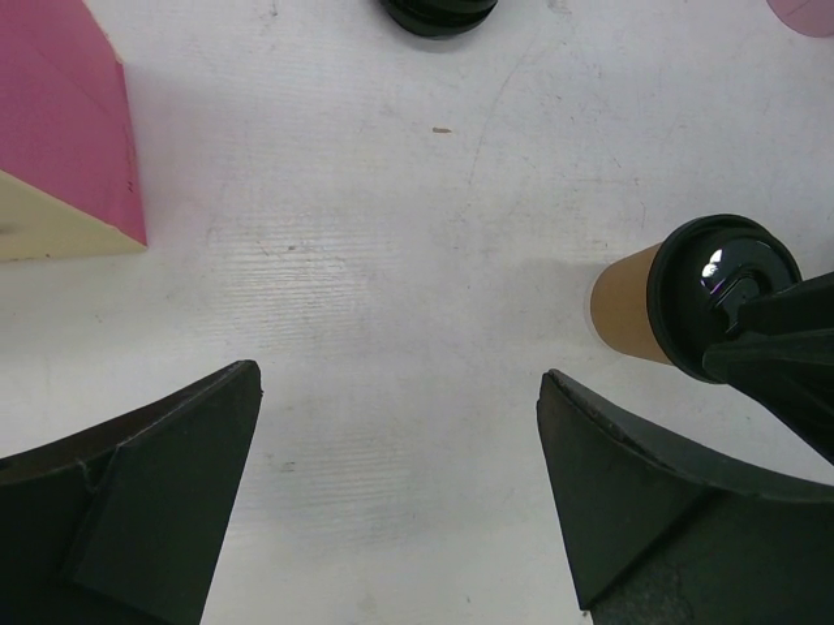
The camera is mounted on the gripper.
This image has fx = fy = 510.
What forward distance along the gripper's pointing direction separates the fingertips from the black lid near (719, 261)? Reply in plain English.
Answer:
10.3 cm from the fingertips.
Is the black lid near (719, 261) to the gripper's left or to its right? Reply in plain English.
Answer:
Right!
